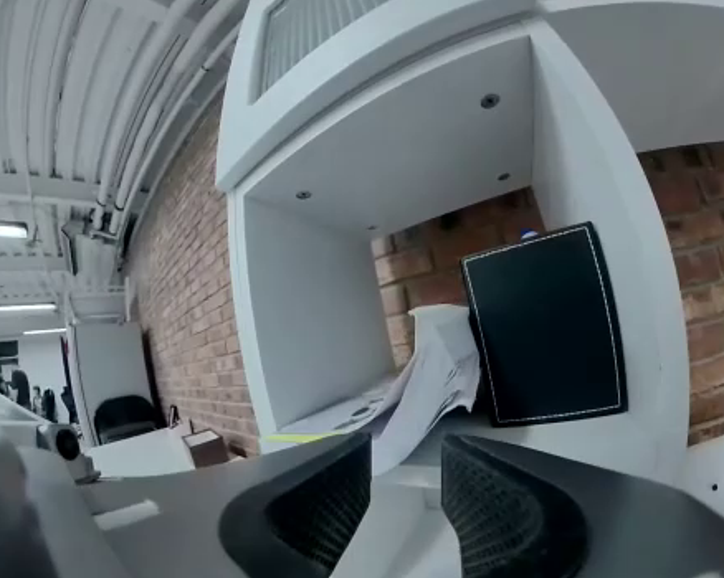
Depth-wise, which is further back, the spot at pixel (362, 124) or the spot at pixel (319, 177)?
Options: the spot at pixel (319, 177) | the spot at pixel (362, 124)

the spot at pixel (319, 177)

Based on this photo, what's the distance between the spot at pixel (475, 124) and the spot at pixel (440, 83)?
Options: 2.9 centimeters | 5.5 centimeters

5.5 centimeters

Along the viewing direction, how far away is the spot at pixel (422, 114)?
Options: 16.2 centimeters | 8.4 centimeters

16.2 centimeters

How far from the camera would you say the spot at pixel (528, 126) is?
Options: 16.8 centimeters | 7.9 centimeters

16.8 centimeters

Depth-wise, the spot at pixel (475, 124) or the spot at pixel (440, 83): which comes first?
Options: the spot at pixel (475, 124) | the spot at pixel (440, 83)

the spot at pixel (440, 83)

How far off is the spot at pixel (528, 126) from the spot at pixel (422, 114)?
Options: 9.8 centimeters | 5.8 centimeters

9.8 centimeters

